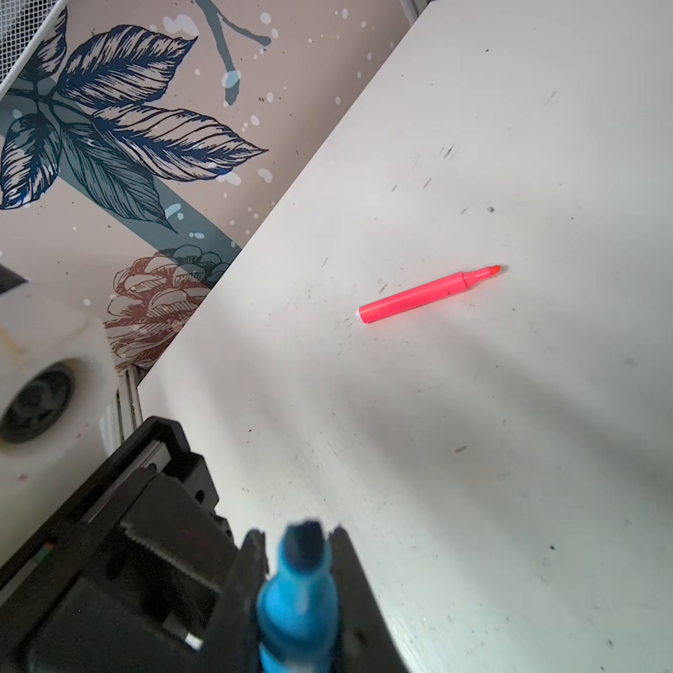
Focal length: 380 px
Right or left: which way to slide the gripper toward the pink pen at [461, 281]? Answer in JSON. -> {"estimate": "right"}
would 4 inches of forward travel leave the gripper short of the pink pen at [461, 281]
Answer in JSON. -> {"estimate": true}
